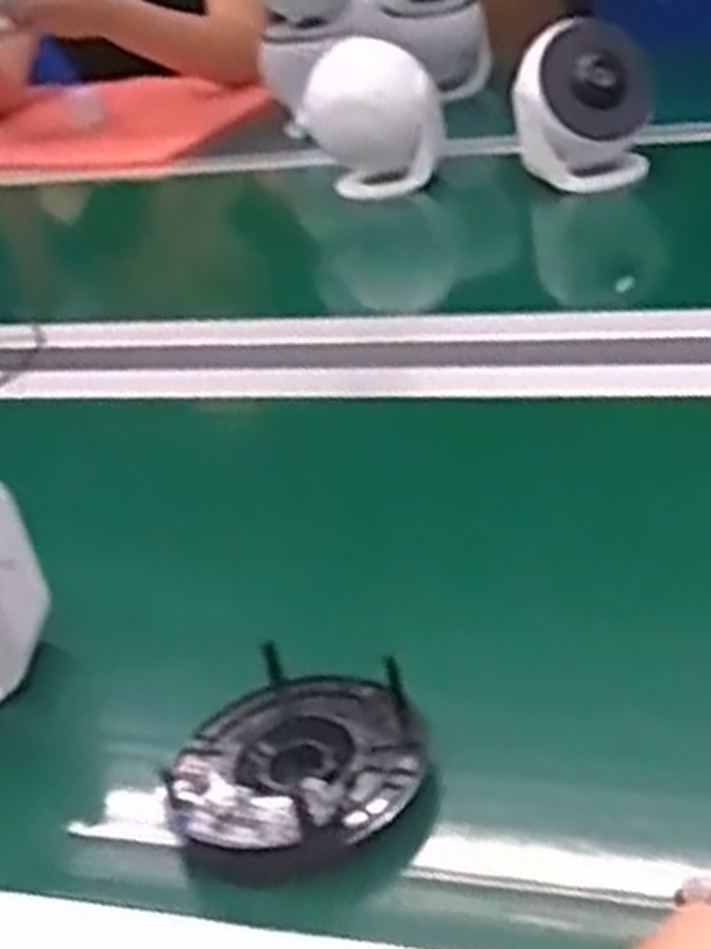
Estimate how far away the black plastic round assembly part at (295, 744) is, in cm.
50.6
